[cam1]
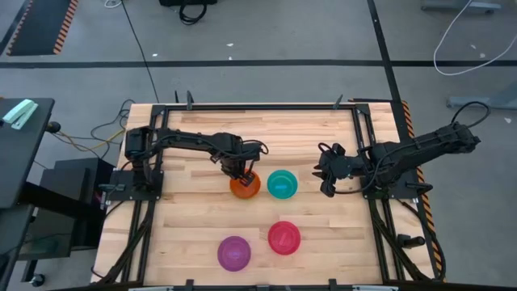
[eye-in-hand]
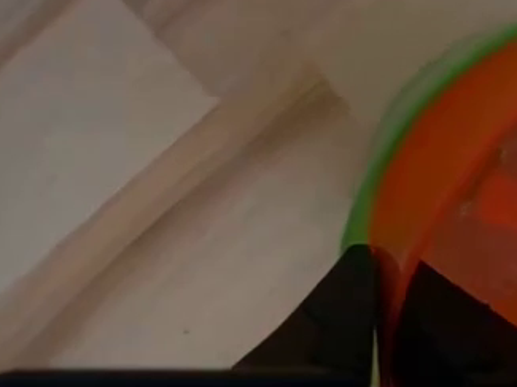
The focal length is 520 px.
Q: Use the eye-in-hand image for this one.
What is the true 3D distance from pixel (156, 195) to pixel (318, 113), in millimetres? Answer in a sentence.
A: Pixel (156, 195) and pixel (318, 113) are 52 millimetres apart.
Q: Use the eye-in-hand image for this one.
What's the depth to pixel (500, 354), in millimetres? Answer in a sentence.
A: Pixel (500, 354) lies at roughly 59 millimetres from the camera.
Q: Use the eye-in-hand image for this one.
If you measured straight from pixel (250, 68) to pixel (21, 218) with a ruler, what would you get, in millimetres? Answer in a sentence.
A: A string stretched from pixel (250, 68) to pixel (21, 218) would measure 78 millimetres.
